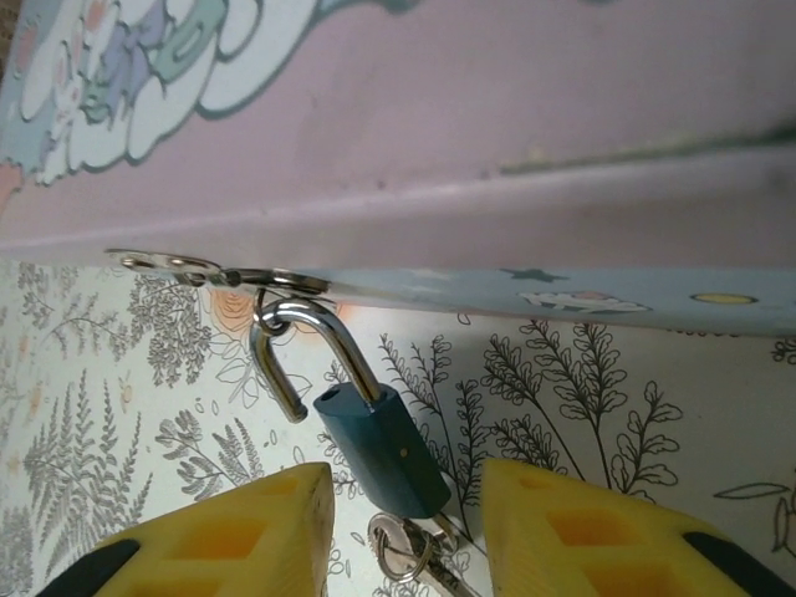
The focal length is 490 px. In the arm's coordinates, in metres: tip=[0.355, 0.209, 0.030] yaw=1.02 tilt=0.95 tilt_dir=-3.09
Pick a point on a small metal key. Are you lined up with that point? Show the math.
Small metal key: pixel (404, 547)
Where the gripper would land if lowered vertically: (407, 483)
Offset right in the image ≈ -0.015 m
Offset up in the image ≈ -0.016 m
Image right, in the arm's axes = (cos(yaw), sin(yaw)) = (cos(1.02), sin(1.02)) = (0.523, 0.852)
Image up, in the arm's axes = (-sin(yaw), cos(yaw)) = (-0.852, 0.523)
Move = offset right × image right + offset up × image up = -0.015 × (0.523, 0.852) + (-0.016) × (-0.852, 0.523) = (0.006, -0.021) m
Goal = tip + move = (0.355, 0.209) + (0.006, -0.021) = (0.361, 0.188) m
Length of the move = √(0.006² + (-0.021)²) = 0.022 m
Lined up (within 0.02 m)? 0.022 ≥ 0.02, so no
